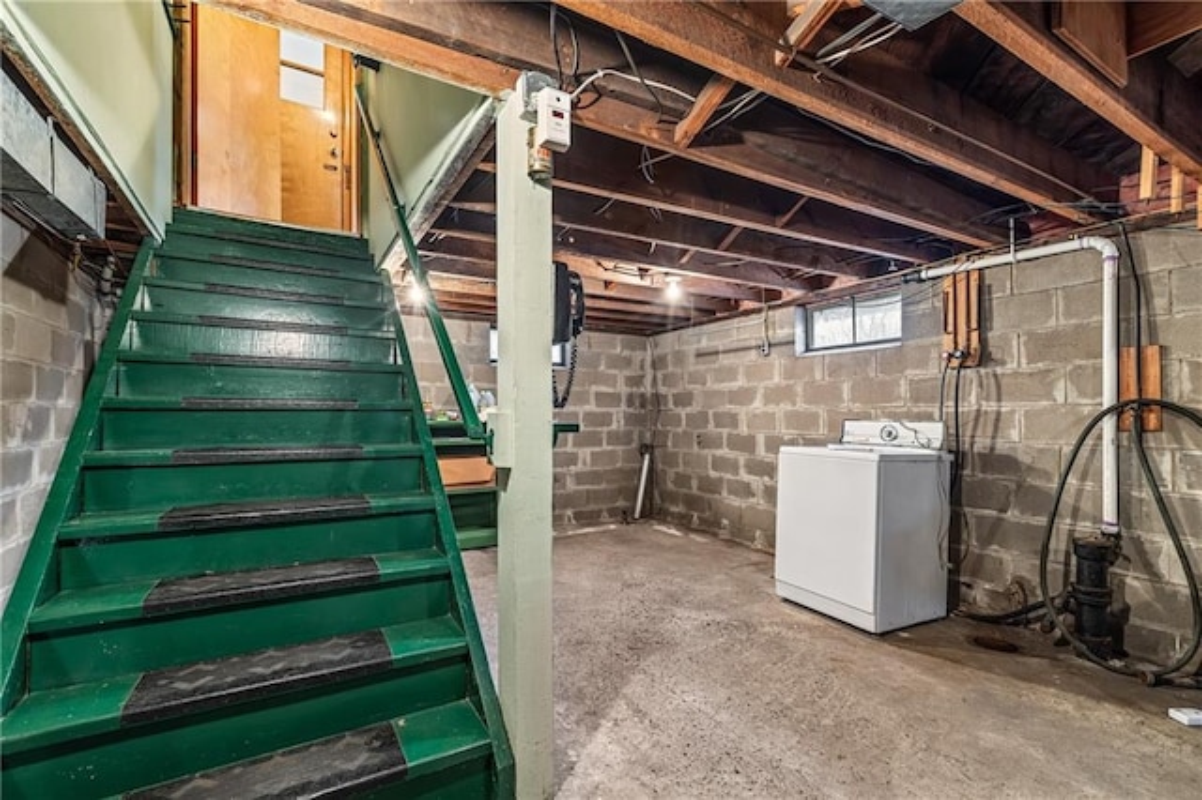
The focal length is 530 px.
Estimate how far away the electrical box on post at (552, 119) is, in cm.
141.3
